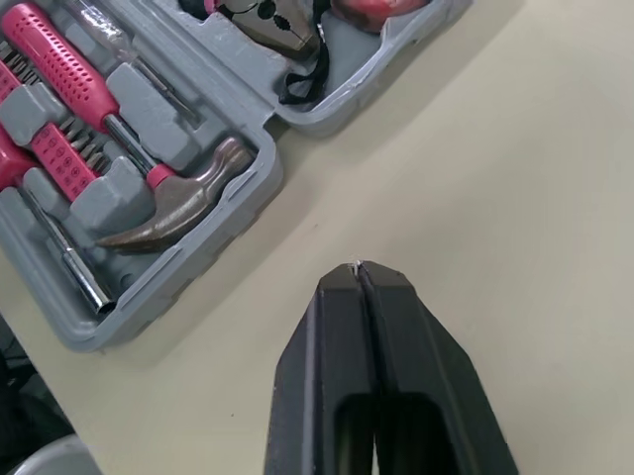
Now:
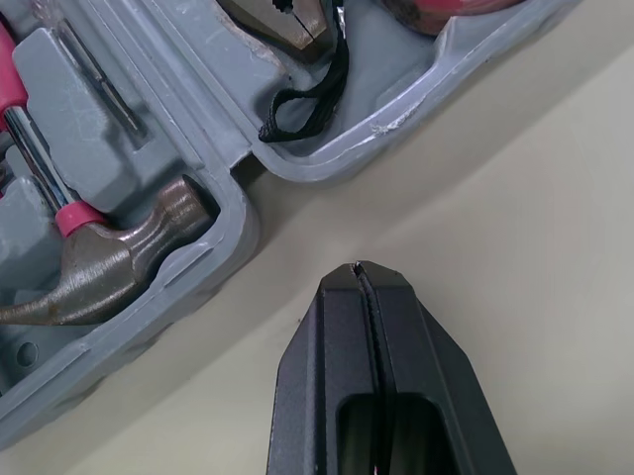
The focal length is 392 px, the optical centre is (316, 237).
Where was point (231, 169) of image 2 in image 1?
[263, 125]
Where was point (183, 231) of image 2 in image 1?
[236, 168]
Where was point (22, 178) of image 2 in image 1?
[120, 157]
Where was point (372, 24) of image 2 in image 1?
[341, 32]
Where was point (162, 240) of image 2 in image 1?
[224, 176]
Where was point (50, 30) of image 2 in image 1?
[130, 63]
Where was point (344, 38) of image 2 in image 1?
[324, 42]
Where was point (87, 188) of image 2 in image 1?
[167, 154]
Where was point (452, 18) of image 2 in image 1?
[387, 18]
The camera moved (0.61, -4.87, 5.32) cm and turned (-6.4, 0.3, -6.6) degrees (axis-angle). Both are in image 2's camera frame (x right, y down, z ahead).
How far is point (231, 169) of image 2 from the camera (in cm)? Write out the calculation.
In image 1: (263, 125)
Lens distortion: small
Without the rotation = (263, 125) rotated by (6.4, -0.3, 6.6) degrees = (275, 70)
Shift in y = 70 - 169 = -99 px
Pixels from centre = 70 - 237 = -167 px
Depth = (focal length * move down - pixels from centre * move ahead) / shift = (392 * (-4.87) - (-167) * 5.32) / (-99) = (-1909.04 - (-888.44)) / (-99) = -1020.6 / (-99) = 10.3 cm
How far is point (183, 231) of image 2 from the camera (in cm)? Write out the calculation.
In image 1: (236, 168)
Lens distortion: small
Without the rotation = (236, 168) rotated by (6.4, -0.3, 6.6) degrees = (243, 113)
Shift in y = 113 - 231 = -118 px
Pixels from centre = 113 - 237 = -124 px
Depth = (focal length * move down - pixels from centre * move ahead) / shift = (392 * (-4.87) - (-124) * 5.32) / (-118) = (-1909.04 - (-659.68)) / (-118) = -1249.36 / (-118) = 10.6 cm
